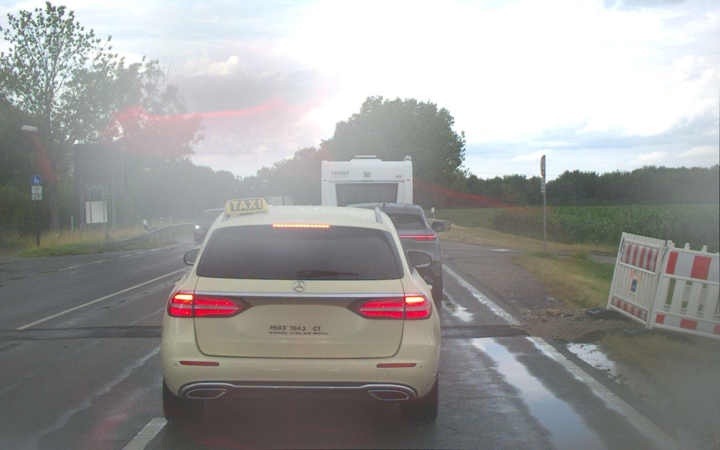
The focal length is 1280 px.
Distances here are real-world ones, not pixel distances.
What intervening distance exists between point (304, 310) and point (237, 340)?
1.42ft

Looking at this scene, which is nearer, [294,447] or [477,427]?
[294,447]

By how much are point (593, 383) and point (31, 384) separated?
15.8 feet

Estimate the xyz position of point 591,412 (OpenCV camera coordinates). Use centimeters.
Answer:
(170, 139, 934)

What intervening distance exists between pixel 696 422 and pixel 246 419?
3.33 meters

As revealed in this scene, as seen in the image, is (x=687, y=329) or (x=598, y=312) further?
(x=598, y=312)

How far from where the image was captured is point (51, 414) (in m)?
9.24

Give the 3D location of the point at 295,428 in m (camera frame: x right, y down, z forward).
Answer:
(-0.37, 1.22, 7.59)

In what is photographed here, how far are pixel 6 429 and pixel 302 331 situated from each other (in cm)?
238

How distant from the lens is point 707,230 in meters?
45.9

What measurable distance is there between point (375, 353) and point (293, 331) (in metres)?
0.51

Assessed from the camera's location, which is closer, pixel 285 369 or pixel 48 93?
pixel 285 369

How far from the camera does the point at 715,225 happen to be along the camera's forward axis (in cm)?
4598

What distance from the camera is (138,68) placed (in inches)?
3078

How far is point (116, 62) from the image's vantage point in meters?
65.5

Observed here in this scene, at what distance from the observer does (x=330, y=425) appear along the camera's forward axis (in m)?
7.55

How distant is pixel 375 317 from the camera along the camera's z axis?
7.63 metres

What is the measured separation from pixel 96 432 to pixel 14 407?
4.49ft

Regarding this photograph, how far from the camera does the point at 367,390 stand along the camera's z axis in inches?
297

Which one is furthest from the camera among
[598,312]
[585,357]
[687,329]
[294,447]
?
[598,312]

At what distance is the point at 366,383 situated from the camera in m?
7.53

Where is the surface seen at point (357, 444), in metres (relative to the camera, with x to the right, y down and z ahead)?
(0.00, 1.35, 7.77)

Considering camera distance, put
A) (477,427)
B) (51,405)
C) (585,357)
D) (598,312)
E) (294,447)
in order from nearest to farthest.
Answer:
(294,447)
(477,427)
(51,405)
(585,357)
(598,312)
